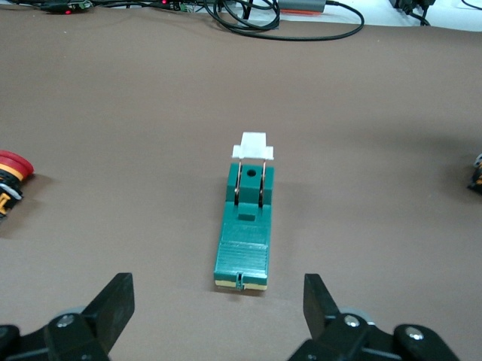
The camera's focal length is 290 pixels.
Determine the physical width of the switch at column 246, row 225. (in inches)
1.7in
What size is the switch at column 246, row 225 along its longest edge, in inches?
5.5in
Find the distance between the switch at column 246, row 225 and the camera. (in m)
0.251m
